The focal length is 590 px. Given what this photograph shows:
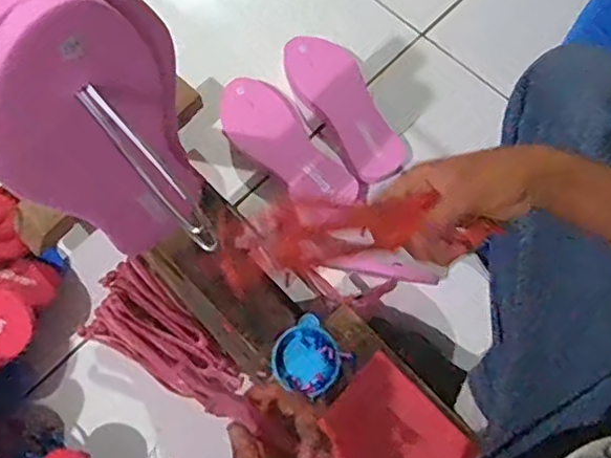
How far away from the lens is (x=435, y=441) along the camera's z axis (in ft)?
2.126

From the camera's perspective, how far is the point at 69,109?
10.53 inches

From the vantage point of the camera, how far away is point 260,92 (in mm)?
808

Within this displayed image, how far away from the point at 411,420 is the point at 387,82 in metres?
0.446

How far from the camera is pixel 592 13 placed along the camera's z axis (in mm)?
645

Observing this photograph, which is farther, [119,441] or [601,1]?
[119,441]

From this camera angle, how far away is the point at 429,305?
2.469 ft

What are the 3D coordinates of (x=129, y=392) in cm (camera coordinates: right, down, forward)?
(-21.2, 19.1, 74.2)

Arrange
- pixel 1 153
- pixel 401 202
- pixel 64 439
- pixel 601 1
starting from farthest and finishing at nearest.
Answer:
pixel 64 439 → pixel 601 1 → pixel 401 202 → pixel 1 153

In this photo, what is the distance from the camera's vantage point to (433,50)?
0.857m

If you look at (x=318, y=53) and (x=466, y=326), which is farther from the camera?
(x=318, y=53)

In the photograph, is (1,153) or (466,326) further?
(466,326)

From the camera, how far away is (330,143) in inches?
31.98

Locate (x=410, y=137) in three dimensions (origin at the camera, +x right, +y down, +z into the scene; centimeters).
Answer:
(14.7, -13.2, 82.9)

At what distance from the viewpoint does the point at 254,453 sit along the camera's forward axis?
44.1 cm

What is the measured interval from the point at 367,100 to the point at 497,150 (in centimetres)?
36.3

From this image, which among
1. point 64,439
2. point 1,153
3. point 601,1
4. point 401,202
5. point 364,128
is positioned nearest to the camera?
point 1,153

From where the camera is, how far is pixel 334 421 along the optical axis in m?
0.655

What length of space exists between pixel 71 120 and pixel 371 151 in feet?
1.828

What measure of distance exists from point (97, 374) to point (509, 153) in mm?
551

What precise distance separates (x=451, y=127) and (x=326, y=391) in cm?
40.5

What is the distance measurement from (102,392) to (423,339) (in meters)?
0.390

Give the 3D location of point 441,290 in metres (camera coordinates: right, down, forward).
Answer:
(0.166, 0.071, 0.751)
